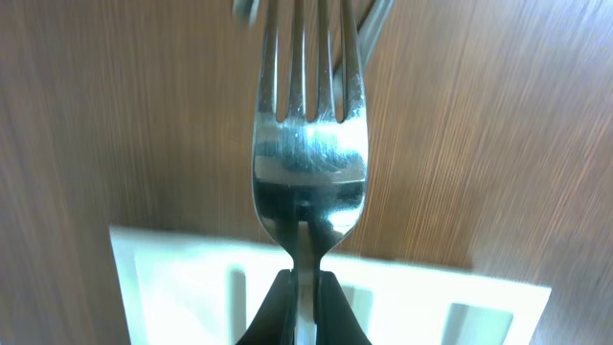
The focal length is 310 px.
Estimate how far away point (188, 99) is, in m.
0.258
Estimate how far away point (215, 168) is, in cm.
27.5
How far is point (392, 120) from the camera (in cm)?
24.0
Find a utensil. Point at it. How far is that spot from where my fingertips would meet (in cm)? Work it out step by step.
Where the fingertips would meet: at (303, 285), depth ≈ 9.5 cm
Utensil: at (309, 156), depth ≈ 7.7 cm
Ahead = object depth − fingertip depth = 7.7 − 9.5 = -1.8 cm
Right of the fingertips ≈ 0.2 cm
Down from the fingertips ≈ -3.8 cm
Total distance = √(ahead² + right² + down²) = √((-1.8)² + 0.2² + (-3.8)²) = 4.2 cm
